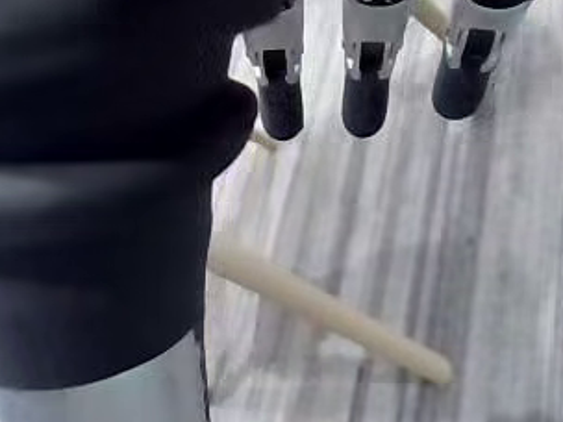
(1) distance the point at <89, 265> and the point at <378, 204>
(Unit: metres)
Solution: Approximately 0.678 m.
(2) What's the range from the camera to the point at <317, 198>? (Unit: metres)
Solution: Approximately 0.837 m.
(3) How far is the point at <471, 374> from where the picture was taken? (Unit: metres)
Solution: Approximately 0.490 m.
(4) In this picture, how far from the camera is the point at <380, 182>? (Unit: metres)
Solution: Approximately 0.729 m.
